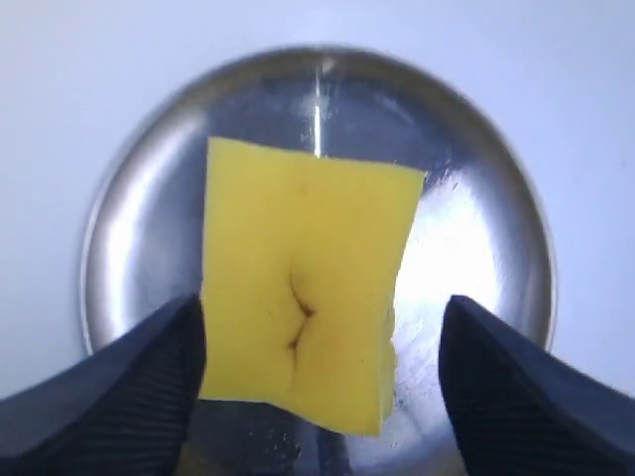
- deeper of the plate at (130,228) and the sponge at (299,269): The plate
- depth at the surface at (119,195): 29.3 cm
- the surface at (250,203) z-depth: 24.2 cm
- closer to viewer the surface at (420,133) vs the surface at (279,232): The surface at (279,232)
